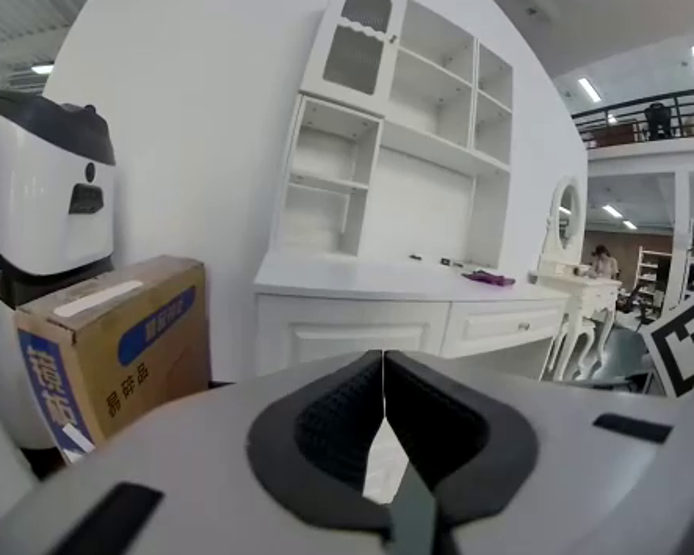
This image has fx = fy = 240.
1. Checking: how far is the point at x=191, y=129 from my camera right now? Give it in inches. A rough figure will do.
28 in
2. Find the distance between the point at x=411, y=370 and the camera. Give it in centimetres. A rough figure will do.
9 cm
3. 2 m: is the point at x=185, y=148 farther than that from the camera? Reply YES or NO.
NO
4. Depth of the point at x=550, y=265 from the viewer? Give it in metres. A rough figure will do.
1.32 m
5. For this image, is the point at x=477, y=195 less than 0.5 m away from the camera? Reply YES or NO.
NO
